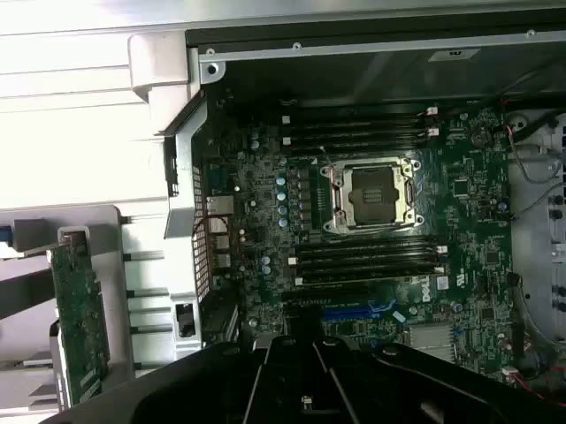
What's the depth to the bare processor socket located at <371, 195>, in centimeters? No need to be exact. Looks like 35 cm.
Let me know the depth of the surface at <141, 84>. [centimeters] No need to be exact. It's roughly 20 cm from the lens.
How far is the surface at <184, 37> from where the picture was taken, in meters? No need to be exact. Around 0.20 m.
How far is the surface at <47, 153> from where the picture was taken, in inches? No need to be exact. It's roughly 14 in from the lens.
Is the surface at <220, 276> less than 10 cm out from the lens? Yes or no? no
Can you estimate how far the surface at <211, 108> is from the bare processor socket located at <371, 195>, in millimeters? I'd say 189 mm.
